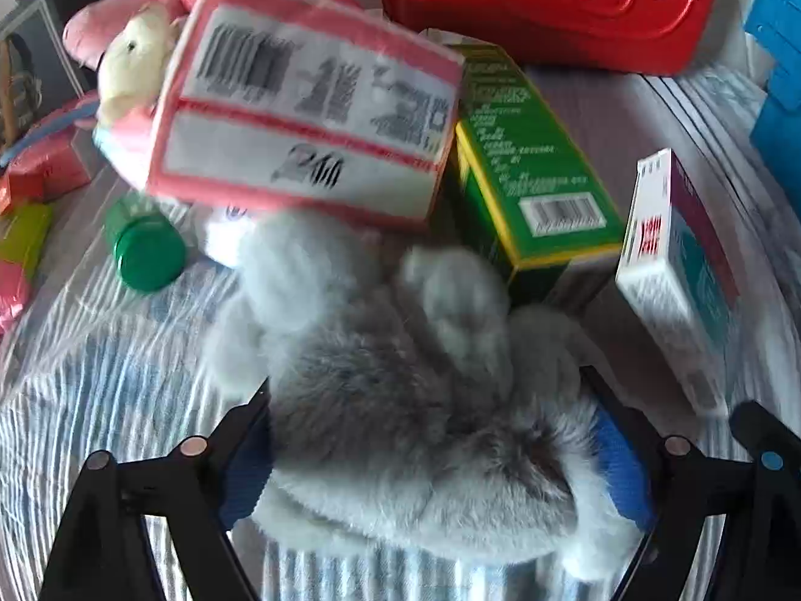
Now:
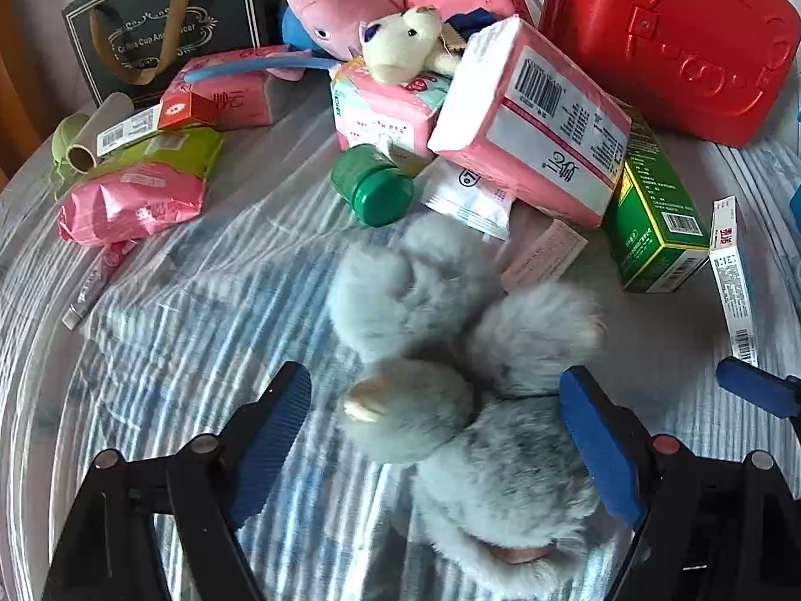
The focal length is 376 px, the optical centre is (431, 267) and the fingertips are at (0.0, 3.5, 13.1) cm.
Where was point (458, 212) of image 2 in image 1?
[234, 254]
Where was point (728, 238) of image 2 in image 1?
[654, 242]
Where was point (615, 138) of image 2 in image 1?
[425, 92]
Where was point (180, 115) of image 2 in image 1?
[5, 200]
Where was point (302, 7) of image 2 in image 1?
[75, 49]
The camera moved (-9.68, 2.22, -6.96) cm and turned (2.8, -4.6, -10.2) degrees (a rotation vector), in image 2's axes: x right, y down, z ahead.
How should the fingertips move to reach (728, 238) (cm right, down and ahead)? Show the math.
Same point in image 1: (654, 242)
Lens distortion: too large to triangulate
Estimated depth ~ 17.1 cm
Right of the camera ~ 17.7 cm
Down from the camera ~ -1.7 cm
Offset = (right, down, depth) - fingertips = (17.7, -1.7, 17.1) - (0.0, 3.5, 13.1) = (17.7, -5.2, 4.0) cm
Between the fingers? no
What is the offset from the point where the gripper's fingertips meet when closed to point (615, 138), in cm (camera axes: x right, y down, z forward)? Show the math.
Same point in image 1: (425, 92)
Lens distortion: too large to triangulate
Estimated depth ~ 21.0 cm
Right of the camera ~ 11.8 cm
Down from the camera ~ -8.3 cm
Offset = (right, down, depth) - fingertips = (11.8, -8.3, 21.0) - (0.0, 3.5, 13.1) = (11.8, -11.8, 7.9) cm
Between the fingers? no
